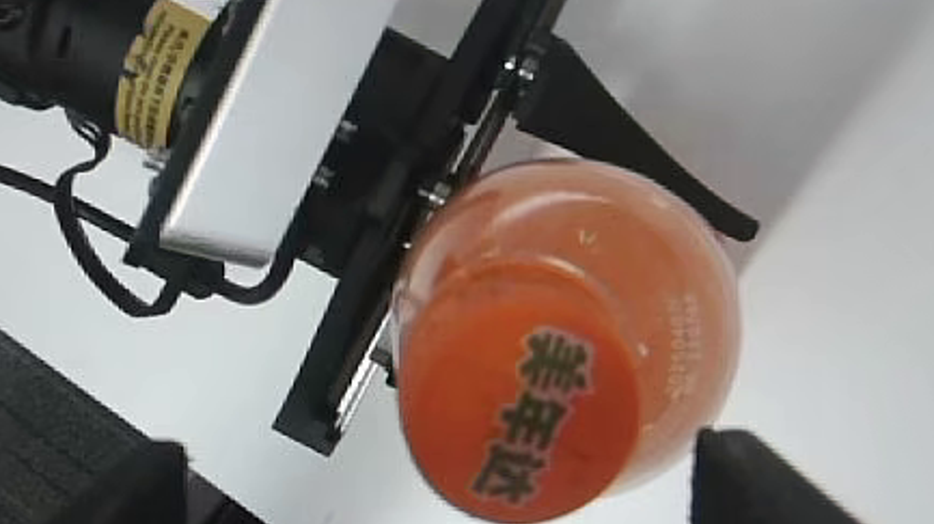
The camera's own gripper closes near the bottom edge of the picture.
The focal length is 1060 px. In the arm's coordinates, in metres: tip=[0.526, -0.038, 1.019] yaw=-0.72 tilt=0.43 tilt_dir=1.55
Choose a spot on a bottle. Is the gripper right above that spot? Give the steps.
Bottle: pixel (568, 302)
Going straight down, the gripper lands at: (460, 494)
Error right in the picture ≈ 0.013 m
Error up in the picture ≈ 0.023 m
Picture right, in the arm's axes = (cos(yaw), sin(yaw)) = (cos(-0.72), sin(-0.72)) = (0.752, -0.659)
Picture up, in the arm's axes = (-sin(yaw), cos(yaw)) = (0.659, 0.752)
Move = error right × picture right + error up × picture up = 0.013 × (0.752, -0.659) + 0.023 × (0.659, 0.752) = (0.025, 0.009) m
New position = tip + move = (0.526, -0.038) + (0.025, 0.009) = (0.551, -0.029) m
Distance to move = √(0.025² + 0.009²) = 0.027 m
Lined up (within 0.02 m)? 0.027 ≥ 0.02, so no
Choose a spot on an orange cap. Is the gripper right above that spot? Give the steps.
Orange cap: pixel (516, 367)
Going straight down, the gripper lands at: (460, 494)
Error right in the picture ≈ 0.007 m
Error up in the picture ≈ 0.016 m
Picture right, in the arm's axes = (cos(yaw), sin(yaw)) = (cos(-0.72), sin(-0.72)) = (0.752, -0.659)
Picture up, in the arm's axes = (-sin(yaw), cos(yaw)) = (0.659, 0.752)
Move = error right × picture right + error up × picture up = 0.007 × (0.752, -0.659) + 0.016 × (0.659, 0.752) = (0.016, 0.007) m
New position = tip + move = (0.526, -0.038) + (0.016, 0.007) = (0.542, -0.031) m
Distance to move = √(0.016² + 0.007²) = 0.017 m
Lined up (within 0.02 m)? 0.017 < 0.02, so yes
